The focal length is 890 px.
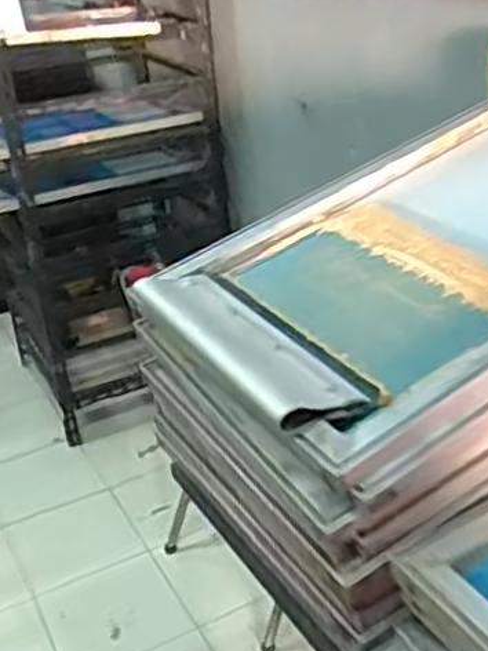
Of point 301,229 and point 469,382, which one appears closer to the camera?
point 469,382

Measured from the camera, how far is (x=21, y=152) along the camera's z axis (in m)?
2.678

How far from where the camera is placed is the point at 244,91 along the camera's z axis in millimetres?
2686

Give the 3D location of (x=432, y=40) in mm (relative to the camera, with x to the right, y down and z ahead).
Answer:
(406, -614, 1861)

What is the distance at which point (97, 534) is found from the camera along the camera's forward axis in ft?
8.677

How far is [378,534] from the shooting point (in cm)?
81.8

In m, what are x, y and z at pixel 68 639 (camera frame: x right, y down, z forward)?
(-0.441, 0.787, 2.320)

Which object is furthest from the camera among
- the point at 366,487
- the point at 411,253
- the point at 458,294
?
the point at 411,253

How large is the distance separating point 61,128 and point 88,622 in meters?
1.457

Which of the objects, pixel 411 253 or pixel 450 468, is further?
pixel 411 253

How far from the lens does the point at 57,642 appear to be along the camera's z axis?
7.590 feet

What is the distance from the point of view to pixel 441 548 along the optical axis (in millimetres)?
817

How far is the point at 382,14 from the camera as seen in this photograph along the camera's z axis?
6.472ft

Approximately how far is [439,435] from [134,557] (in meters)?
1.832

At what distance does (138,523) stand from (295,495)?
1.867 meters

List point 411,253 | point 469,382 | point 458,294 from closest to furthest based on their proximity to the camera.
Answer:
point 469,382
point 458,294
point 411,253

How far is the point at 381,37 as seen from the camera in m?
2.019

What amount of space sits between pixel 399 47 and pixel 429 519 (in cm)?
141.8

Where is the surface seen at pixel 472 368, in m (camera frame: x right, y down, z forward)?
(0.232, 0.044, 0.897)

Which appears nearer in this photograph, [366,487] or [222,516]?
[366,487]

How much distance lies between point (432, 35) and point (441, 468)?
1.266 m

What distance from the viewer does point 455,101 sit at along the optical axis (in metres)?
1.853

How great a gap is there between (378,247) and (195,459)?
35.9 cm
